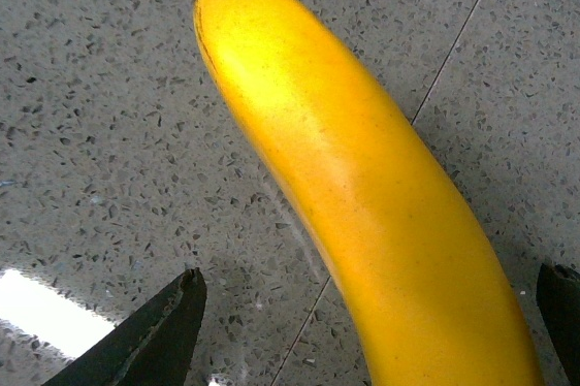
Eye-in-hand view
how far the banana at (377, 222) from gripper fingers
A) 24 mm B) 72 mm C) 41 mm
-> A
